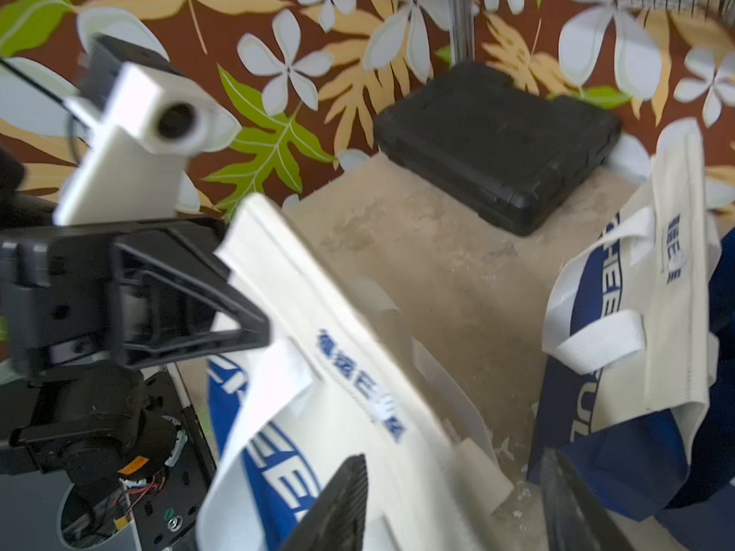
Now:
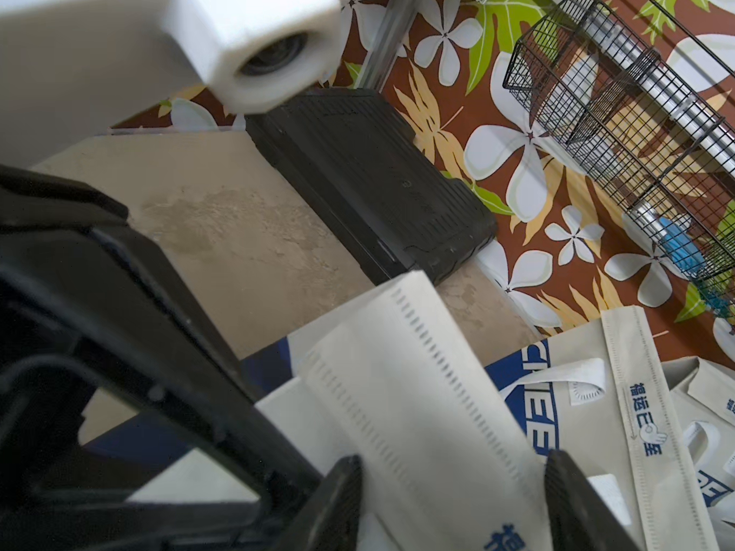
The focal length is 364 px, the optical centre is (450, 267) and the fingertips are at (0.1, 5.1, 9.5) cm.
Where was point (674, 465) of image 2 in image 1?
[686, 283]
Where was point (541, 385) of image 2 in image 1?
[612, 258]
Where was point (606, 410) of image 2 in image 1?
[653, 255]
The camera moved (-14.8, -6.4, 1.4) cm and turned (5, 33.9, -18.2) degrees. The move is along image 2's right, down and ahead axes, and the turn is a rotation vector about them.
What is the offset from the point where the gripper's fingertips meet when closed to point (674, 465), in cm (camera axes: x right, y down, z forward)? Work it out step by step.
Match in image 1: (686, 283)
Lens distortion: small
With the camera's turn undone = (686, 283) rotated by (-5, -33.9, 18.2) degrees = (430, 341)
Disparity in x = 430 - 674 = -244 px
Pixels from centre = 430 - 450 = -20 px
Depth = (focal length * move right - pixels from centre * move ahead) / disparity = (364 * (-14.8) - (-20) * 1.4) / (-244) = (-5387.2 - (-28)) / (-244) = -5359.2 / (-244) = 22.0 cm
Right of the camera ≈ 13.5 cm
Down from the camera ≈ 11.2 cm
Offset = (right, down, depth) - fingertips = (13.5, 11.2, 22.0) - (0.1, 5.1, 9.5) = (13.4, 6.1, 12.5) cm
If I closed now, would that point be between the fingertips? no
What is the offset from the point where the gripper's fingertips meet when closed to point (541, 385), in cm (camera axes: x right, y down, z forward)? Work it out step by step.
Match in image 1: (612, 258)
Lens distortion: small
With the camera's turn undone = (612, 258) rotated by (-5, -33.9, 18.2) degrees = (380, 304)
Disparity in x = 380 - 541 = -161 px
Pixels from centre = 380 - 450 = -70 px
Depth = (focal length * move right - pixels from centre * move ahead) / disparity = (364 * (-14.8) - (-70) * 1.4) / (-161) = (-5387.2 - (-98)) / (-161) = -5289.2 / (-161) = 32.9 cm
Right of the camera ≈ 8.1 cm
Down from the camera ≈ 9.9 cm
Offset = (right, down, depth) - fingertips = (8.1, 9.9, 32.9) - (0.1, 5.1, 9.5) = (8.0, 4.8, 23.4) cm
If I closed now, would that point be between the fingertips? no
